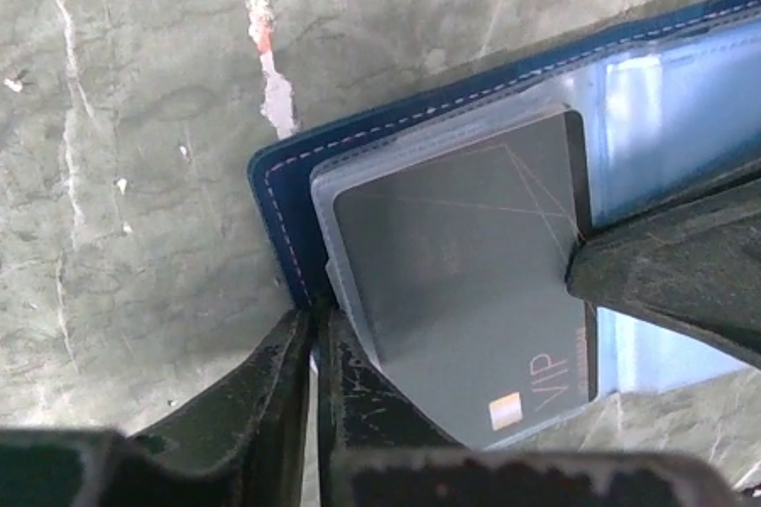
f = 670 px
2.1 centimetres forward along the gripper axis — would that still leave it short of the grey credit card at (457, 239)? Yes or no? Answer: No
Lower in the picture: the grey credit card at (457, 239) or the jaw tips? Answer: The jaw tips
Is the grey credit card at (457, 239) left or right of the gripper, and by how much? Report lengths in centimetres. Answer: 2.3 right
